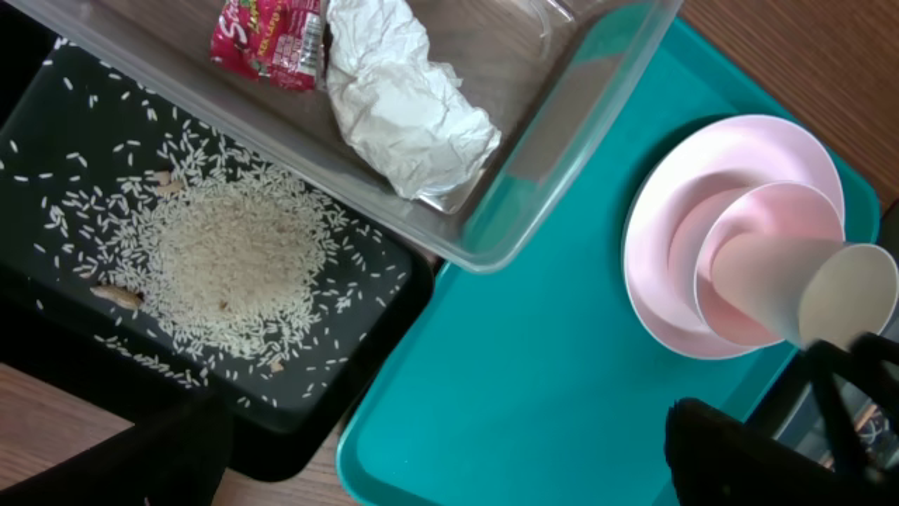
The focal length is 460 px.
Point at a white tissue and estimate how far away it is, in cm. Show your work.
Location: (426, 138)
Edge pixels: (341, 132), (436, 63)
Span in pixels = √((436 - 341)² + (132 - 63)²) = 117 px
Actual span ≈ 6.6 cm
Distance = focal length · actual span / span in pixels = 460 · 6.6 / 117 = 25.9 cm
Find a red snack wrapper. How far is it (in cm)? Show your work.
Location: (267, 37)
Edge pixels: (211, 45), (320, 45)
Span in pixels = 320 - 211 = 109 px
Actual span ≈ 5.9 cm
Distance = focal length · actual span / span in pixels = 460 · 5.9 / 109 = 24.9 cm
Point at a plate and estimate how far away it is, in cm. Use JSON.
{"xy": [753, 149], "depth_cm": 32.9}
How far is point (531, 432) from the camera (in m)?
0.37
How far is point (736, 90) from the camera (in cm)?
32.6
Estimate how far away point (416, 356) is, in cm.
33.6
